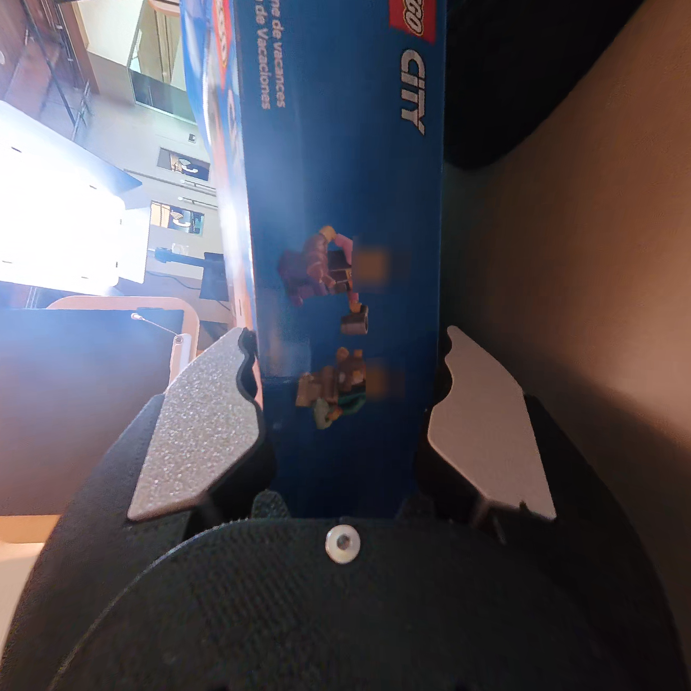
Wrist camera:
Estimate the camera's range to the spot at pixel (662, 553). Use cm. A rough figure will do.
Approx. 8 cm.
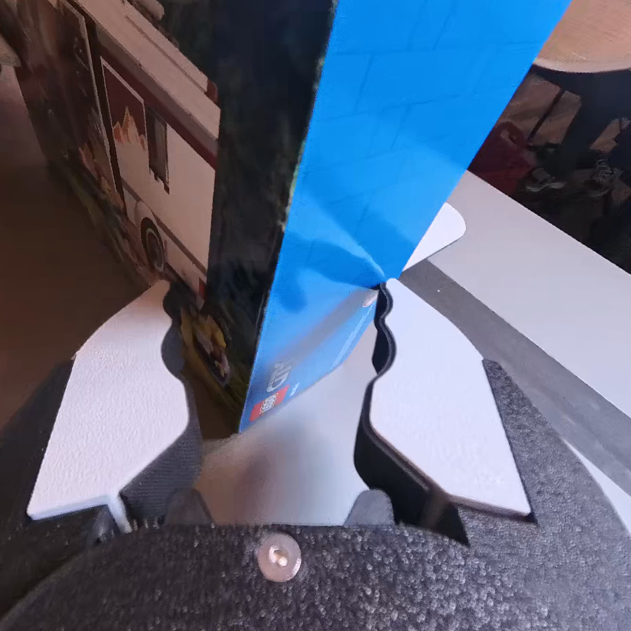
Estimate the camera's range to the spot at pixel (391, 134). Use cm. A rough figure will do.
Approx. 7 cm.
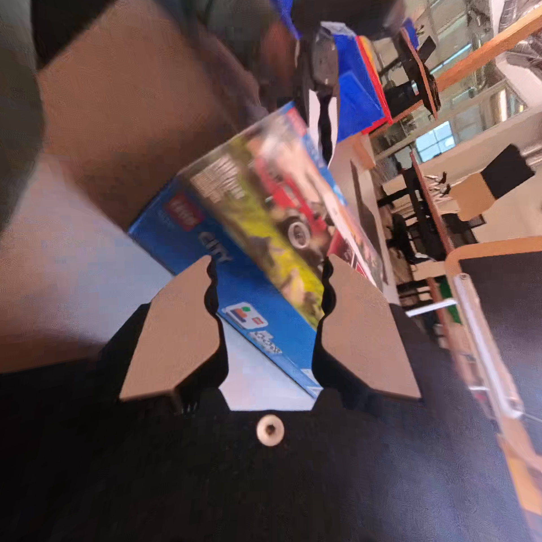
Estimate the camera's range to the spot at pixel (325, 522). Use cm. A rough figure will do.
Approx. 4 cm.
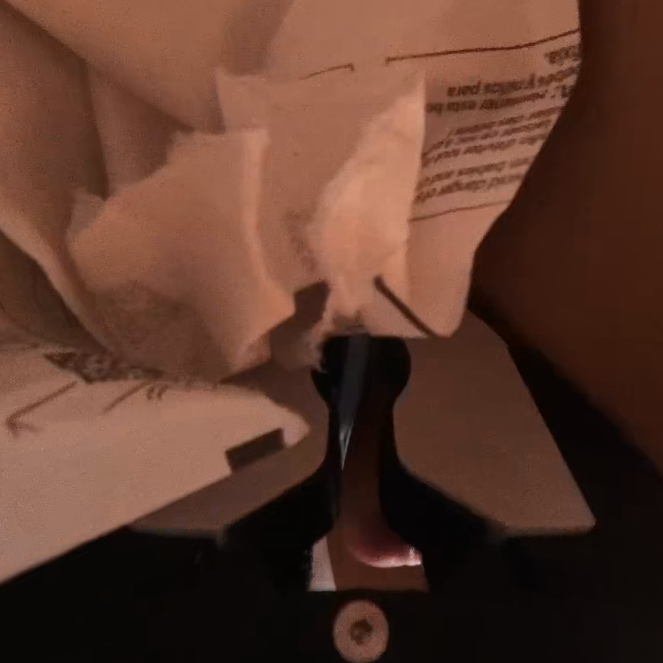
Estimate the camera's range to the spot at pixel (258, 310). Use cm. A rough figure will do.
Approx. 6 cm.
